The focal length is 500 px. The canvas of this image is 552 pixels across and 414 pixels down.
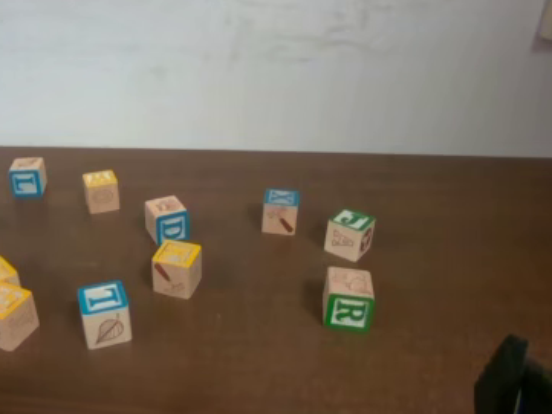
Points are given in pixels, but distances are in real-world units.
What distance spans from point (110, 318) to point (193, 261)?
0.078 meters

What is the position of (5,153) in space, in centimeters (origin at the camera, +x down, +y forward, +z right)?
(-6.8, 58.0, -34.0)

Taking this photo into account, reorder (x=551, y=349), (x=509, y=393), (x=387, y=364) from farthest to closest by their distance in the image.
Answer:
(x=551, y=349), (x=387, y=364), (x=509, y=393)

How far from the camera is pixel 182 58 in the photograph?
22.37 inches

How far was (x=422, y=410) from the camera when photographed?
310mm

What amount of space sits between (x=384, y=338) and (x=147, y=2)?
421 mm

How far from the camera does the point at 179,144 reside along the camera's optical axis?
24.53 inches

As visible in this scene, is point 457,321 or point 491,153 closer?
point 457,321

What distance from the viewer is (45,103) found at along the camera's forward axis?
57.6 cm

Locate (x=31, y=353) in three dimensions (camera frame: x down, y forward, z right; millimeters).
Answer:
(99, 309, -163)

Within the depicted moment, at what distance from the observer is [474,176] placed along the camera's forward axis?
611mm

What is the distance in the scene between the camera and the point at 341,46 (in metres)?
0.581

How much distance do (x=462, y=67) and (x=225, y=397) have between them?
478 millimetres

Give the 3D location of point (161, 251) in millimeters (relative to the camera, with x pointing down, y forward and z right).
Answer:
(34, 373, -88)

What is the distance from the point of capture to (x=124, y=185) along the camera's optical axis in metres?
0.528

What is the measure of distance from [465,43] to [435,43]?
33mm

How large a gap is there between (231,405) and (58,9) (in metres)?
0.465

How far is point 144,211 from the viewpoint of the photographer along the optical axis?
1.444ft

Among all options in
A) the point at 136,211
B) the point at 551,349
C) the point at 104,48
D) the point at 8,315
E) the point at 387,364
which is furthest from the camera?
the point at 104,48

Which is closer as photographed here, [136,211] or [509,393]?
[509,393]

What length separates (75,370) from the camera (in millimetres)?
303

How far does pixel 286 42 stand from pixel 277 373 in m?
0.387

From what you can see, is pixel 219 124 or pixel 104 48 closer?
pixel 104 48
